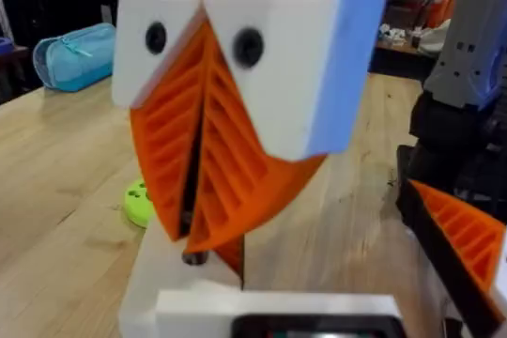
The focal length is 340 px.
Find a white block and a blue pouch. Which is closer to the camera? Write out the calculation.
White block: pixel (177, 282), depth ~ 12.1 cm
Blue pouch: pixel (78, 53), depth ~ 70.4 cm
Comparison: 12.1 < 70.4
Answer: white block
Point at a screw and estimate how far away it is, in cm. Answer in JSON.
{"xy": [194, 255], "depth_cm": 15.6}
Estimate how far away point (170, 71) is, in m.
0.14
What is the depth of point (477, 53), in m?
0.35
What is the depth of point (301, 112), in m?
0.10
